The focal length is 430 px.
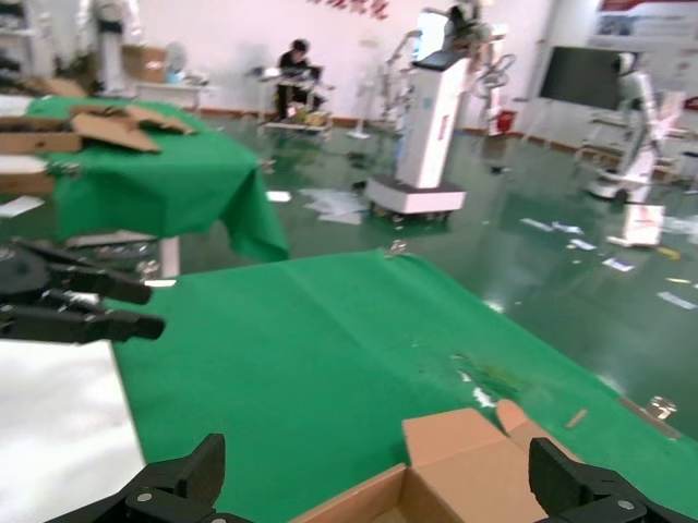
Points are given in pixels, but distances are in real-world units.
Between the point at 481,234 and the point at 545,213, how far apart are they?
1.062m

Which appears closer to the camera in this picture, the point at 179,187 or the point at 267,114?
the point at 179,187

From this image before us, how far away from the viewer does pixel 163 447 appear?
0.414m

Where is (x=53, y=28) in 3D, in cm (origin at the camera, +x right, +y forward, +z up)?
(-277.0, 393.6, 219.6)

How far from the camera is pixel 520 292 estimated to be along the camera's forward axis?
249.2 centimetres

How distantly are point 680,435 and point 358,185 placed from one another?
3467 millimetres

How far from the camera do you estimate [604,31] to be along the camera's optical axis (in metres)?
5.520

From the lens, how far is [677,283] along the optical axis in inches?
114.80

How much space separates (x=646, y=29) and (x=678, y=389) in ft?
17.119

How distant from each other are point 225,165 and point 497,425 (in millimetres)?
1157

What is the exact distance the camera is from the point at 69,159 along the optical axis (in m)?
1.214

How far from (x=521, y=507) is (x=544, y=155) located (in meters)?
6.421

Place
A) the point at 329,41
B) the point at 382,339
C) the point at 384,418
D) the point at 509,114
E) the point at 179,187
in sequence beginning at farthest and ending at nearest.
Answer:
the point at 509,114
the point at 329,41
the point at 179,187
the point at 382,339
the point at 384,418

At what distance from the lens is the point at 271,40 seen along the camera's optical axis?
4.988 meters

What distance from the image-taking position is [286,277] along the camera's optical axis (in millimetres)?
753

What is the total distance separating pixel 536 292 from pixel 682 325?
2.726 feet

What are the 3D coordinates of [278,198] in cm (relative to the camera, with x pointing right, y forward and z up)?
(-57.4, 338.5, 51.8)

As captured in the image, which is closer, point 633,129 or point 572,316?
point 572,316

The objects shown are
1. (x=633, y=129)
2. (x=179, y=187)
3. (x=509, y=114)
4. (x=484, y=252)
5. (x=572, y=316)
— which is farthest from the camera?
(x=509, y=114)

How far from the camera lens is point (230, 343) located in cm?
56.8

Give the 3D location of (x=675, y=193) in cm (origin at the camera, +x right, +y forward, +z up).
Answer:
(380.4, 495.4, 83.3)

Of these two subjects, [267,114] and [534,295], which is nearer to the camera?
[534,295]

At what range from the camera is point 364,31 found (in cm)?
529.5
